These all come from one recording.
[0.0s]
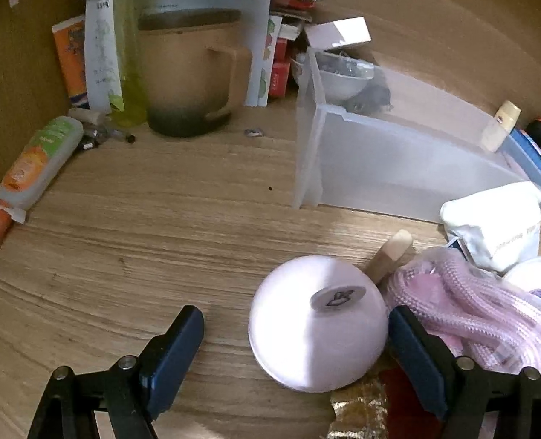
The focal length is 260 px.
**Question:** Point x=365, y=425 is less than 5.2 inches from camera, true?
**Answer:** Yes

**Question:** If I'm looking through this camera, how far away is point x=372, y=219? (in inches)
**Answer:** ~7.2 inches

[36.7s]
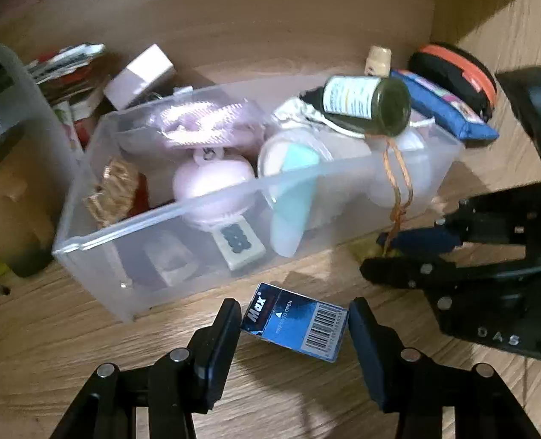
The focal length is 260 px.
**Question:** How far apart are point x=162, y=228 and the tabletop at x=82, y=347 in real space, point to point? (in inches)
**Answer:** ~4.6 inches

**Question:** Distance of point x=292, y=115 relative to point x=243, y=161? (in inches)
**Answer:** ~2.1 inches

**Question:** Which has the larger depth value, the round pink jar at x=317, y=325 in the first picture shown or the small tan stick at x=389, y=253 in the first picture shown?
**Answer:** The small tan stick

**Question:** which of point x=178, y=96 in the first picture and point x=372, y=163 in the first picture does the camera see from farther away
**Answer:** Point x=178, y=96 in the first picture

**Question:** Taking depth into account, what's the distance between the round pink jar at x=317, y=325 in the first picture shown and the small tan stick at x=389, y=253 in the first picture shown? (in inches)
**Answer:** ~2.2 inches

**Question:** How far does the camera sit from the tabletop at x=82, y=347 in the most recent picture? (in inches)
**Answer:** ~5.0 inches

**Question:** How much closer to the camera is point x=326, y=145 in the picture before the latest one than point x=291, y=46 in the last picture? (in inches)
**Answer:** 6.5 inches

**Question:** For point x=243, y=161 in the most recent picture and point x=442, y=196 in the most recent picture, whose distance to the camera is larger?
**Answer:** Point x=442, y=196 in the most recent picture

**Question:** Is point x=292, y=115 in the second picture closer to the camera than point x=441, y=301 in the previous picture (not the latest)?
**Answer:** No

